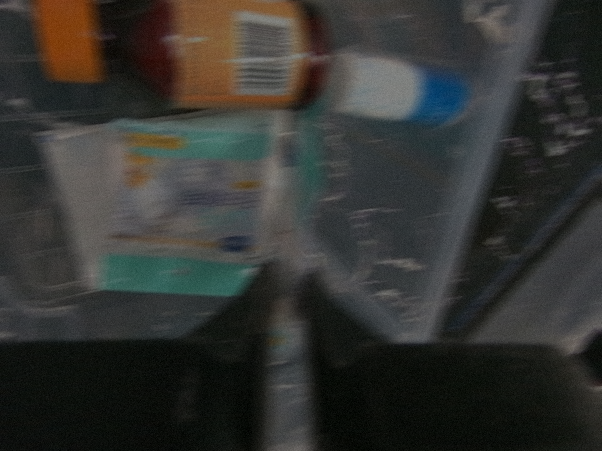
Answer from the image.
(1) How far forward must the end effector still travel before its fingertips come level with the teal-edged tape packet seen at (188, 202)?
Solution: 0.039m.
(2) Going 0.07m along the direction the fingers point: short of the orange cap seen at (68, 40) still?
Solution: No.
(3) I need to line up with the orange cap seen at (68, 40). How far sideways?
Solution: Left 0.069m.
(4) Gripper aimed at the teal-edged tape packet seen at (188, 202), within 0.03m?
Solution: No.
